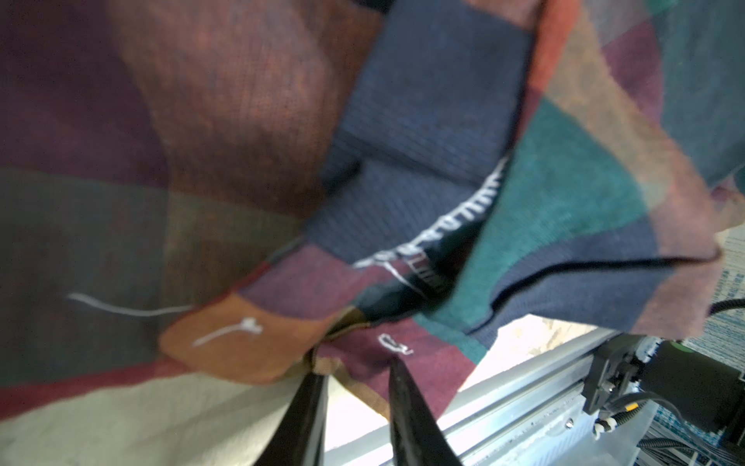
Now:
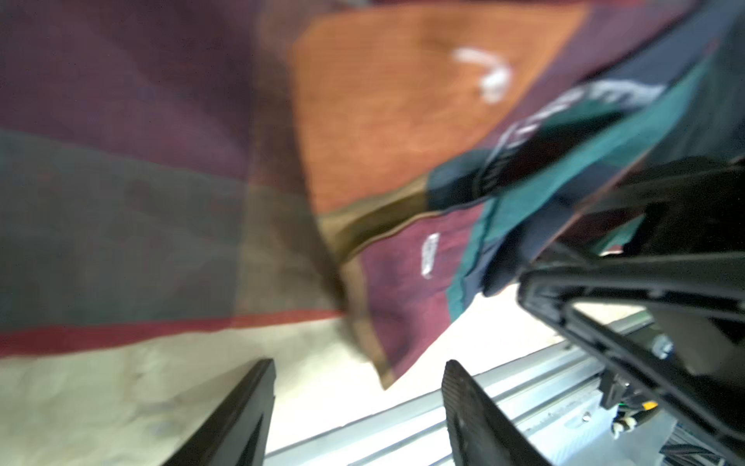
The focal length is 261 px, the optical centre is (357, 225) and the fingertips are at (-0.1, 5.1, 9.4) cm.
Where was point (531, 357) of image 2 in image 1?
[515, 369]
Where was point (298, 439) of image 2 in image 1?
out of view
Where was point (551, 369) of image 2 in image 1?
[535, 379]
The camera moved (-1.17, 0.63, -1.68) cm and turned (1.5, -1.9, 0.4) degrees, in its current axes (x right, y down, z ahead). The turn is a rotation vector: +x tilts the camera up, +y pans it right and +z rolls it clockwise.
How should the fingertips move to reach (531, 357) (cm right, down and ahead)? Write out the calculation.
Match in image 1: (515, 369)
Lens distortion: small
Without the rotation = (515, 369) rotated by (-1.5, 1.9, -0.4) degrees = (531, 380)
Parallax in y = 380 - 357 = 23 px
Pixels from centre = 380 - 225 = 155 px
Depth = (focal length · move down - pixels from centre · move ahead) / parallax = (261 · 0.63 - 155 · (-1.68)) / 23 = (164.43 - (-260.4)) / 23 = 424.83 / 23 = 18.5 cm
Right of the camera ≈ 12.4 cm
Down from the camera ≈ 8.7 cm
Offset = (right, down, depth) - fingertips = (12.4, 8.7, 18.5) - (-0.1, 5.1, 9.4) = (12.5, 3.6, 9.1) cm
Is that point where the fingertips would close? no
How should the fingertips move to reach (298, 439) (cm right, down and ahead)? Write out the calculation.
Match in image 1: out of view, so can't triangulate
Estimated depth ≈ 11.2 cm
Right of the camera ≈ -2.5 cm
Down from the camera ≈ 8.6 cm
Offset = (right, down, depth) - fingertips = (-2.5, 8.6, 11.2) - (-0.1, 5.1, 9.4) = (-2.4, 3.5, 1.8) cm
Is that point where the fingertips would close? no
